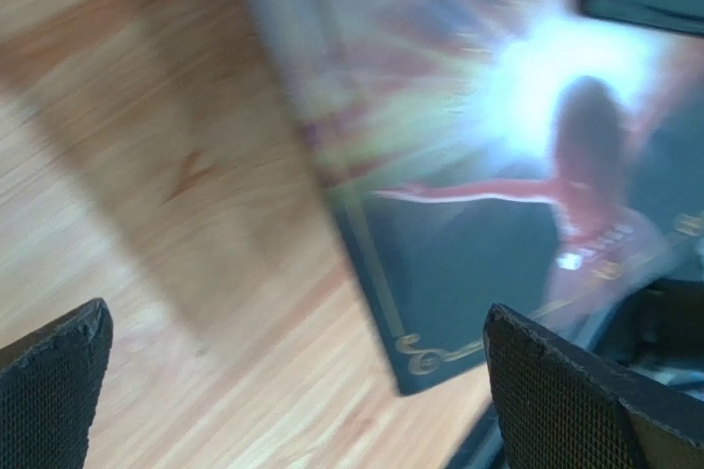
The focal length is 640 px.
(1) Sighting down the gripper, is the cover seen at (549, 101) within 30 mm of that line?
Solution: no
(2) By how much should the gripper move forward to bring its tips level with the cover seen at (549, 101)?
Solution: 0.054 m
